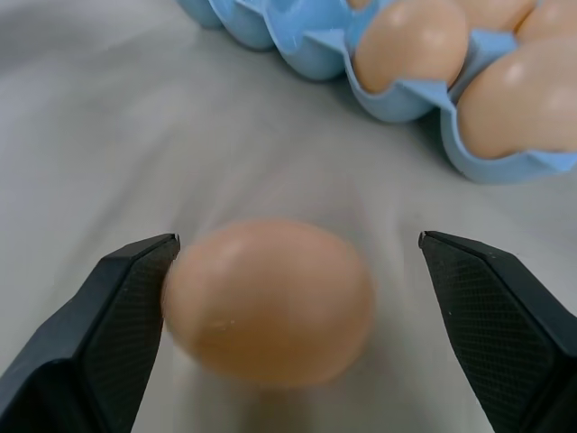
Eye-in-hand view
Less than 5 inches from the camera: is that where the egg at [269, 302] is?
yes
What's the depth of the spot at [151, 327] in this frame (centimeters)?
Close to 7.9 centimeters.
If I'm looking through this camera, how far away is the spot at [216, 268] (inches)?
Roughly 3.0 inches.
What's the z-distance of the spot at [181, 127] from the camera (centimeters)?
I'd estimate 16.4 centimeters.
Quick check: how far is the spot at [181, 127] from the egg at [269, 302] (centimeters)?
Approximately 11.6 centimeters.
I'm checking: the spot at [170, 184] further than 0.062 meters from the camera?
yes
